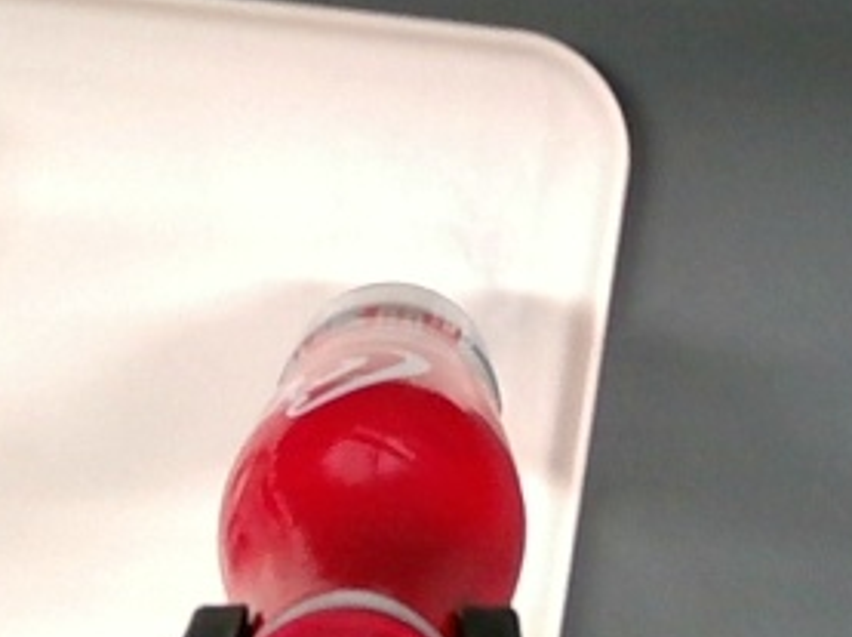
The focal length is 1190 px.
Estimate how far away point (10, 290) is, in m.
0.358
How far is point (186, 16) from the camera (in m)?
0.344
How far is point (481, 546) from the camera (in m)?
0.172
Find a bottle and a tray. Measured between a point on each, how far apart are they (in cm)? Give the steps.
Bottle: pixel (376, 493), depth ≈ 16.8 cm
Tray: pixel (47, 216), depth ≈ 35.4 cm
Difference in the image plane ≈ 11.4 cm
Depth difference = 35.4 - 16.8 = 18.6 cm
Straight-line distance = √(difference in the image plane² + depth difference²) = √(11.4² + 18.6²) = 21.8 cm
